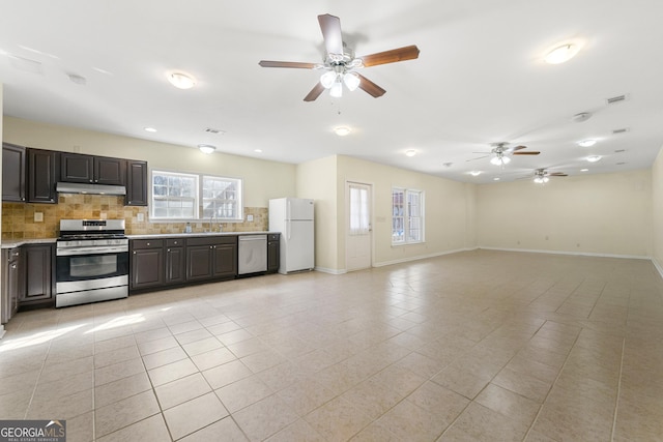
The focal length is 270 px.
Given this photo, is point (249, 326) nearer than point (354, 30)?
No

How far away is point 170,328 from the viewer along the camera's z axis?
301 cm

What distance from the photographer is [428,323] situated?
10.3ft

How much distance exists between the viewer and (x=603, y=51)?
2.39 meters

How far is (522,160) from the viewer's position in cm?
674

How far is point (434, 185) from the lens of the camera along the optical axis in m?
9.15

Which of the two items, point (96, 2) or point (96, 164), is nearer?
point (96, 2)

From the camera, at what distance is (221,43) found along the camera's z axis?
7.60 feet

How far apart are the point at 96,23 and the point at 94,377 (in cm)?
272

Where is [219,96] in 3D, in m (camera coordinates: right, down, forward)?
(-1.37, -1.51, 3.29)

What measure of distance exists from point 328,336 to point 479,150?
5.17 m

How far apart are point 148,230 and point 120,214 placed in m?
0.49

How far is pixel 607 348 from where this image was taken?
2.51m

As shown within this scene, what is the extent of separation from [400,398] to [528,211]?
34.9ft

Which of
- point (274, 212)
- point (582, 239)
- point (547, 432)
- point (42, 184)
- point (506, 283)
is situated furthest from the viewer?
point (582, 239)

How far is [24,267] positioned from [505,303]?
6476mm

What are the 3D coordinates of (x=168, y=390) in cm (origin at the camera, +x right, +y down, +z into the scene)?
(-115, 120, 191)

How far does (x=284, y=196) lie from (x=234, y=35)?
189 inches

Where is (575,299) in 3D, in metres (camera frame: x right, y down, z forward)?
(3.63, 1.17, 4.03)

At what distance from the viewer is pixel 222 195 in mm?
6027

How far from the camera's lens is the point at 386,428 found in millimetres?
1549

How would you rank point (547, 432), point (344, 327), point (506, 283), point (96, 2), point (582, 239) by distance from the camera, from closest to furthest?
1. point (547, 432)
2. point (96, 2)
3. point (344, 327)
4. point (506, 283)
5. point (582, 239)
